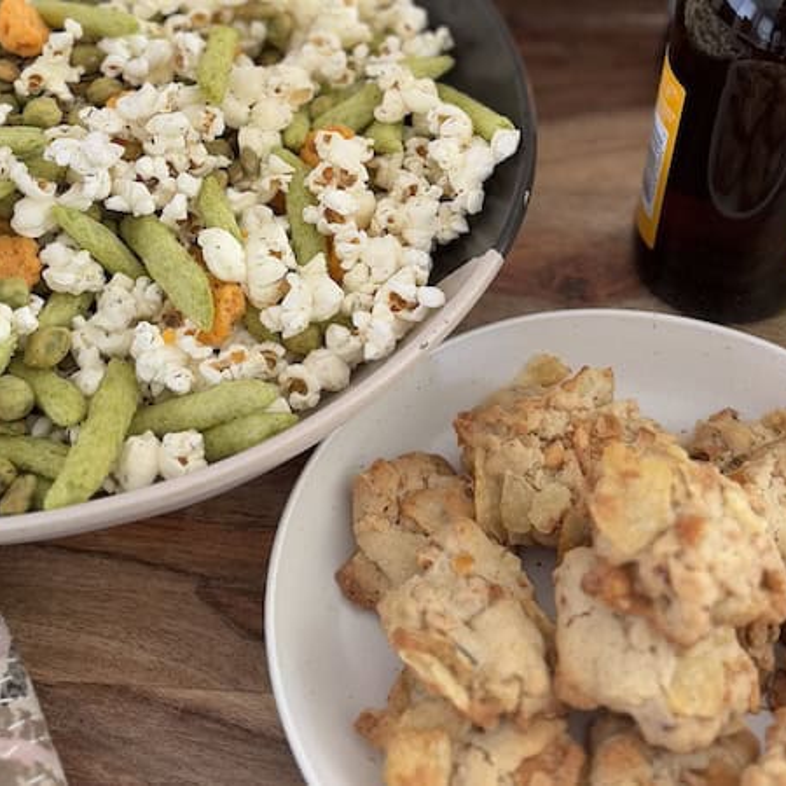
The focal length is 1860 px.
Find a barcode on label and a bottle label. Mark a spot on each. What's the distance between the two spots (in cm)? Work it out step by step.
Barcode on label: pixel (654, 163), depth ≈ 56.8 cm
Bottle label: pixel (661, 152), depth ≈ 55.9 cm
Offset in the image plane ≈ 0.2 cm
Depth offset = 56.8 - 55.9 = 0.9 cm
Distance = √(offset in the image plane² + depth offset²) = √(0.2² + 0.9²) = 0.9 cm
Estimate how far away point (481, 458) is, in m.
0.510
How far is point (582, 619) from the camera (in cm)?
45.1
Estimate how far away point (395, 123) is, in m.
0.555
